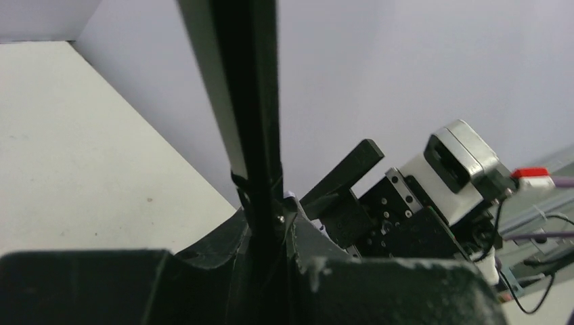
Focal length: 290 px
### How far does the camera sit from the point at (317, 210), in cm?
Roughly 26.3 centimetres

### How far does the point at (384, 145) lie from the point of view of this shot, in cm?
Roughly 74.9 centimetres

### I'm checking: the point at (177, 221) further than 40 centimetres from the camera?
Yes

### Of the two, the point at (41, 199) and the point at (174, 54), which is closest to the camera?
The point at (41, 199)

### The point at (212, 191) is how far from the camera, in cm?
Roughly 76.0 centimetres

